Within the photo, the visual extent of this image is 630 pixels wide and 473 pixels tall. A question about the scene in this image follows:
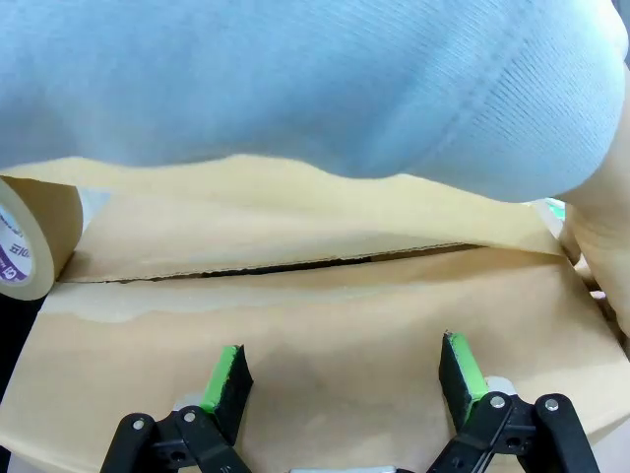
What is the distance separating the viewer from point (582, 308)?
21.5 centimetres

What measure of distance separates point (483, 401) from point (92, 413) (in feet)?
0.65

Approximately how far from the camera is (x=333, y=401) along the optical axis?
0.23m

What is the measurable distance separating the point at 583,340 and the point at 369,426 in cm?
18.0

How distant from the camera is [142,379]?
177 millimetres

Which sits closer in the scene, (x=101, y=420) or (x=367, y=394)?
(x=101, y=420)

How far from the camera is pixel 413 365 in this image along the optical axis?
246 millimetres

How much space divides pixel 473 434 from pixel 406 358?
152mm

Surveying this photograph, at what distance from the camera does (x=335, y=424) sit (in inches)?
8.55

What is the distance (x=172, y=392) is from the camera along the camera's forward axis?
0.17 m

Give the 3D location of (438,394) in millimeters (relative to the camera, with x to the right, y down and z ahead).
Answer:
(81, 97, 226)

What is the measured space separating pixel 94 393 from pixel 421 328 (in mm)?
217

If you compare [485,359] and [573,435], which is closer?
[573,435]

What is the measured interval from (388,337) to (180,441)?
0.19 m

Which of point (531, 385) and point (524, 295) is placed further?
point (524, 295)

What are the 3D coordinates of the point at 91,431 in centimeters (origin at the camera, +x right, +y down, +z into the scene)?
(-12.6, 9.6, 14.8)

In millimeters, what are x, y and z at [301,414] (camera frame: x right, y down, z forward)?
(-14, 108, 224)

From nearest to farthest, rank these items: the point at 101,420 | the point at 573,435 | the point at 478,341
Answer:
the point at 573,435, the point at 101,420, the point at 478,341

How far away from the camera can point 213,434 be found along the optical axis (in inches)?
4.43

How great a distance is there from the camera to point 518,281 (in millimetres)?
235

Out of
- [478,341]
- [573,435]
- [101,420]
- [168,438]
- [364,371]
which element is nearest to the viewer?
[573,435]

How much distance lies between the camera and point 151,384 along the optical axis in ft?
0.58

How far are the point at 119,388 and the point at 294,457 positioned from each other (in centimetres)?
11.4
